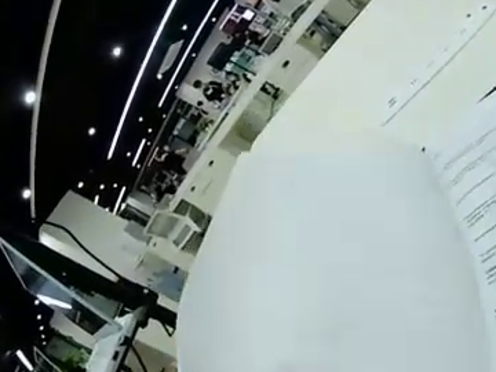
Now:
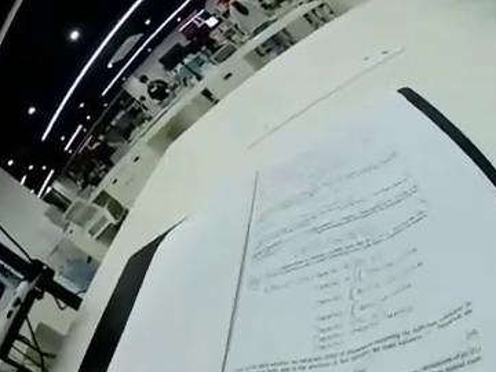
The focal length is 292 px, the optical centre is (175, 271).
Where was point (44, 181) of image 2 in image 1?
[118, 198]
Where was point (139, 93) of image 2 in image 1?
[195, 98]
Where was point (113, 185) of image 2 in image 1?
[191, 192]
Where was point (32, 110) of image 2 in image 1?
[92, 131]
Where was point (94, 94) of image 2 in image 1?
[150, 106]
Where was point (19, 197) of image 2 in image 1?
[96, 217]
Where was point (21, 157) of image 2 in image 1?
[90, 178]
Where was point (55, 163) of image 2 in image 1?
[126, 179]
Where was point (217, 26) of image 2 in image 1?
[253, 19]
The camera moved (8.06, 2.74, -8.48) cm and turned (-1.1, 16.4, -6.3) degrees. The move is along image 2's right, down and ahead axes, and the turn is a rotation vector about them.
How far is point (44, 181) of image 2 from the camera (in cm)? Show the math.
Same point in image 1: (118, 198)
Lens distortion: too large to triangulate
Depth by eye ≈ 490.3 cm
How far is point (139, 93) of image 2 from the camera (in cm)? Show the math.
Same point in image 1: (195, 98)
Lens distortion: too large to triangulate
Depth by eye ≈ 482.1 cm
